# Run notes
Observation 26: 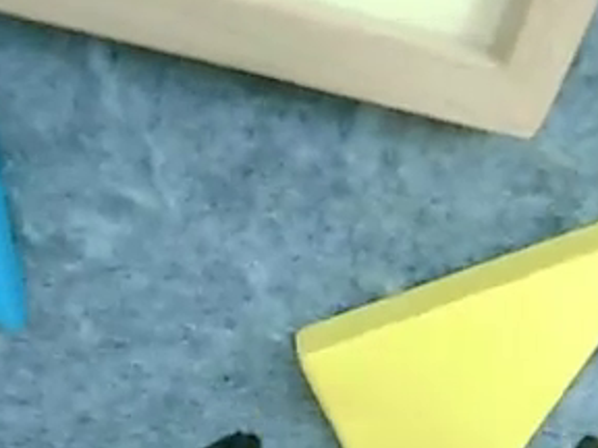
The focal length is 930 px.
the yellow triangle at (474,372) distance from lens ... 16 centimeters.
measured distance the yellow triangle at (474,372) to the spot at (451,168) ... 4 centimeters.
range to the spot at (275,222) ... 16 centimeters.
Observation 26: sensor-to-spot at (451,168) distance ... 15 centimeters.
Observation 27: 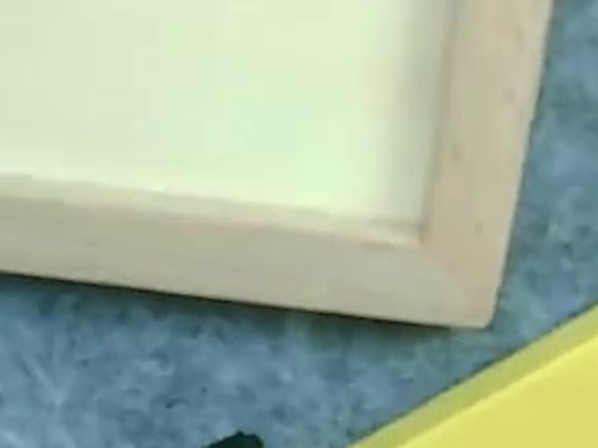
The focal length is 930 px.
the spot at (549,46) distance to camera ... 11 centimeters.
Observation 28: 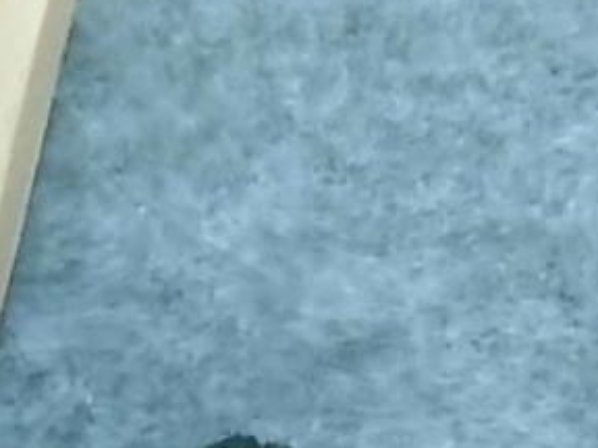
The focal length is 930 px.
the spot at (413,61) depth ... 15 centimeters.
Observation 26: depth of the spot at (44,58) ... 14 centimeters.
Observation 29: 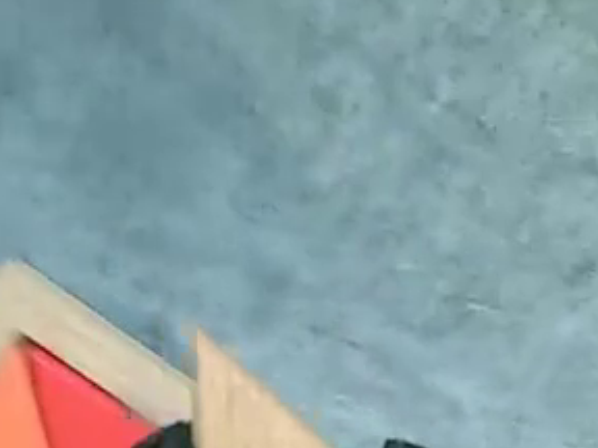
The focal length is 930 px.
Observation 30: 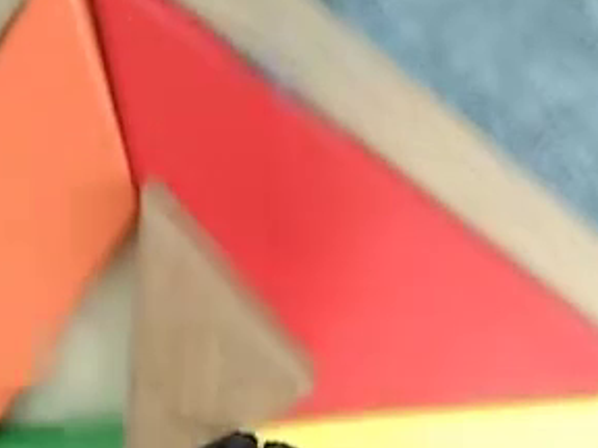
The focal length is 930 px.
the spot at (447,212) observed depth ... 12 centimeters.
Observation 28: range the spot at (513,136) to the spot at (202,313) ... 6 centimeters.
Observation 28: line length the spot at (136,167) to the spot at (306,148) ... 3 centimeters.
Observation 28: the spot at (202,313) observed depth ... 15 centimeters.
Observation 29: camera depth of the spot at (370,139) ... 19 centimeters.
